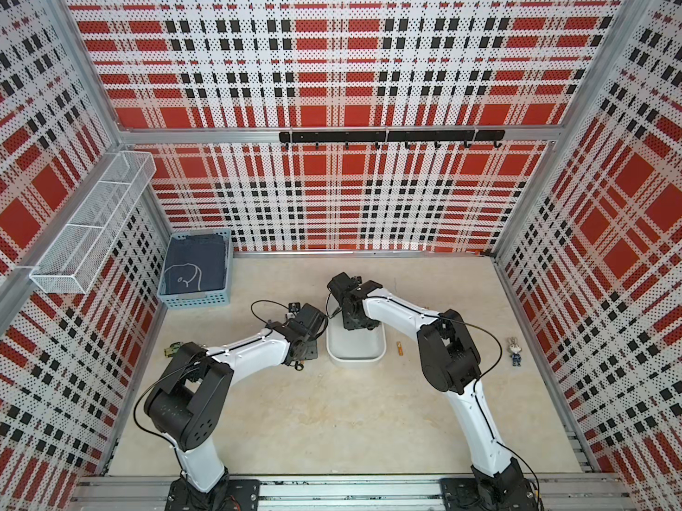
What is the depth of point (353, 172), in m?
1.04
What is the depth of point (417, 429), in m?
0.85
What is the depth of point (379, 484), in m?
0.78
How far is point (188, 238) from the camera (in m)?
1.20
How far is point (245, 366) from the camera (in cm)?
55.5
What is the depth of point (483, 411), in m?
0.63
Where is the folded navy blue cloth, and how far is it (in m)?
(194, 263), 1.098 m
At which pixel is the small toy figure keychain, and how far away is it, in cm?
(513, 348), 96.2 cm
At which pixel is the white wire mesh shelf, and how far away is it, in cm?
(71, 265), 69.4 cm
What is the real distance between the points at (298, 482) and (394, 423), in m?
0.27
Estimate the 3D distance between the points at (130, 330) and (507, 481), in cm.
101.2
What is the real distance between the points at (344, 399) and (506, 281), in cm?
75.0
